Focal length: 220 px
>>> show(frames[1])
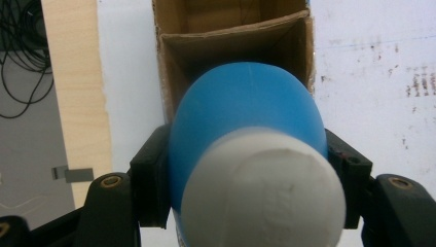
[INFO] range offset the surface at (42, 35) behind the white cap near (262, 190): 96 centimetres.
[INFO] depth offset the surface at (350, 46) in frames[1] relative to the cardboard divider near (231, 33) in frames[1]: 16 centimetres.
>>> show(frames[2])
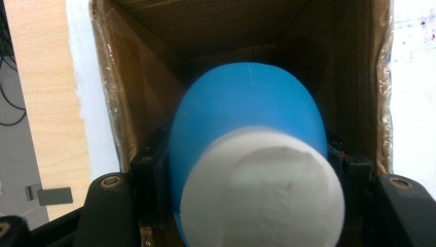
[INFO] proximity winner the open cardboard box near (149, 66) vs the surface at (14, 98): The open cardboard box near (149, 66).
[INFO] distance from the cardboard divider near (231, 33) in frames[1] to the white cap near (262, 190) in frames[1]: 11 centimetres.
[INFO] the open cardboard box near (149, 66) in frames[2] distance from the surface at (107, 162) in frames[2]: 19 centimetres.
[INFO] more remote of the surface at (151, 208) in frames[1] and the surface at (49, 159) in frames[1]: The surface at (49, 159) in frames[1].
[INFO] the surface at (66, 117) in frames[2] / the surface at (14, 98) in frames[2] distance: 107 centimetres.
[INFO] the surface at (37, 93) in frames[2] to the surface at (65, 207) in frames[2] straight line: 15 centimetres.
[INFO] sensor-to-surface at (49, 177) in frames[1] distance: 110 centimetres.
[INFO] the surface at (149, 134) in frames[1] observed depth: 32 centimetres.
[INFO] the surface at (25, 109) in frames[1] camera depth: 108 centimetres.
